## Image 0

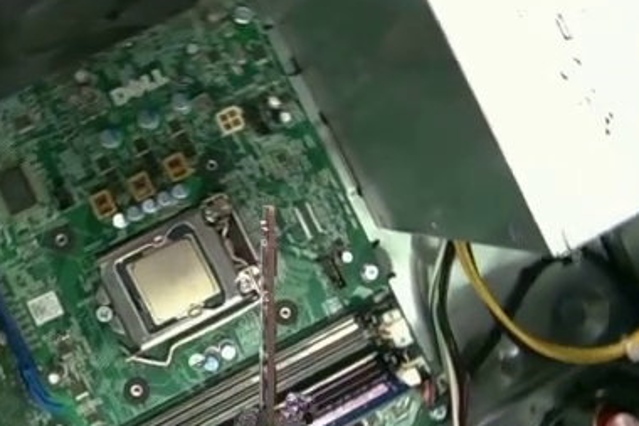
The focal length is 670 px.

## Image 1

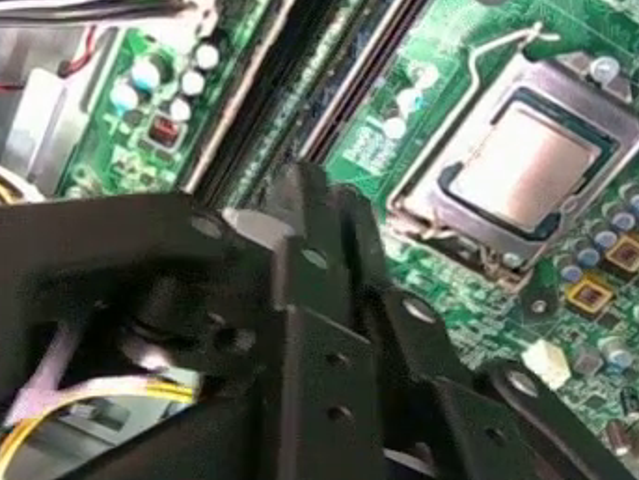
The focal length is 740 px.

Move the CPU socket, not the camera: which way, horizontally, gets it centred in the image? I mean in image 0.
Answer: right
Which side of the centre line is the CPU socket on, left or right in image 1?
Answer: right
